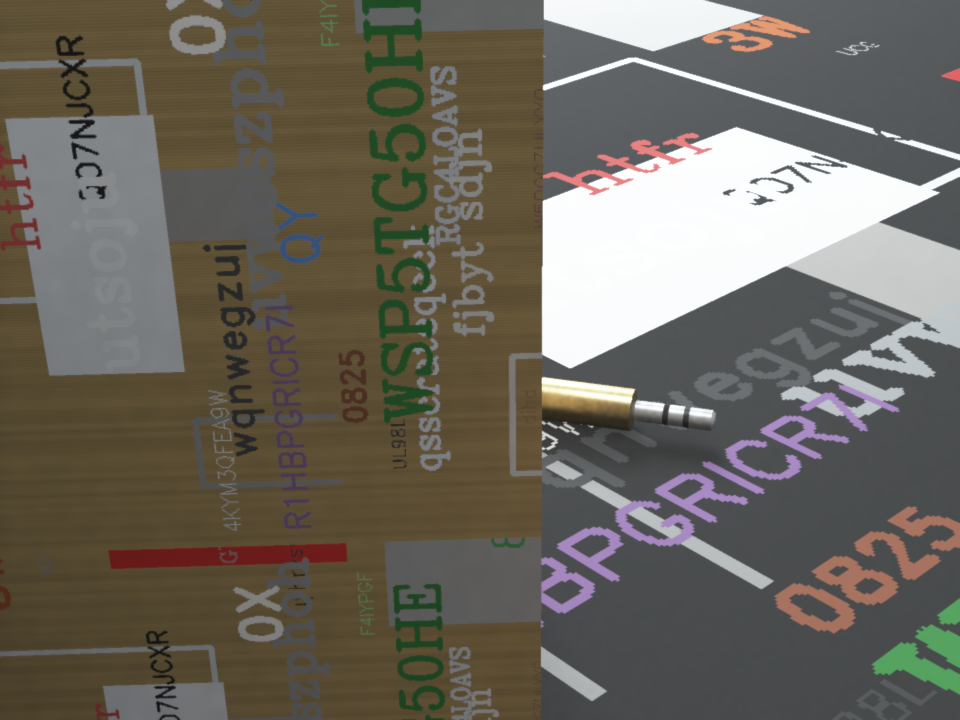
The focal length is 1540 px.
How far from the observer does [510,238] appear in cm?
12.1

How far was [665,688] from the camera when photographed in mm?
206

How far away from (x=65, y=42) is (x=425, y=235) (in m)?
0.030

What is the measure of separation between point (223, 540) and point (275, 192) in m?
0.033

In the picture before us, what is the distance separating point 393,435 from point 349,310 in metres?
0.012

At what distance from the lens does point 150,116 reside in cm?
11.5

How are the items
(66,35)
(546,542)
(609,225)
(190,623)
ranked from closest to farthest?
(66,35) → (190,623) → (546,542) → (609,225)

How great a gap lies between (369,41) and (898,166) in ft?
0.908

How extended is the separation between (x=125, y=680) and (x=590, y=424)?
0.134 metres

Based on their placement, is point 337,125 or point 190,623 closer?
point 337,125

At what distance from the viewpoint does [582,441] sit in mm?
261

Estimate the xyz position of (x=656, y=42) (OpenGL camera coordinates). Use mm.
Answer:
(52, 94, -455)

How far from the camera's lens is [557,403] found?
263mm

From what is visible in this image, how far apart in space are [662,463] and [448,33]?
0.496ft

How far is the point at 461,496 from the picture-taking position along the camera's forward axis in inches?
5.22

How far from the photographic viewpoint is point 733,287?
12.28 inches

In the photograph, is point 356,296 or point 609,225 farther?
point 609,225

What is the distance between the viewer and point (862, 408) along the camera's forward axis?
269mm

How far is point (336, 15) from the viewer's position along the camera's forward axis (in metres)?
0.112

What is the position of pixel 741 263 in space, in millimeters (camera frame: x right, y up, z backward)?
(54, 20, -322)

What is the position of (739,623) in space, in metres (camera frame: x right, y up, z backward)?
(0.037, -0.037, -0.218)

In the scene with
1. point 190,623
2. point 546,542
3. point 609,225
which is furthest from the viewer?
point 609,225
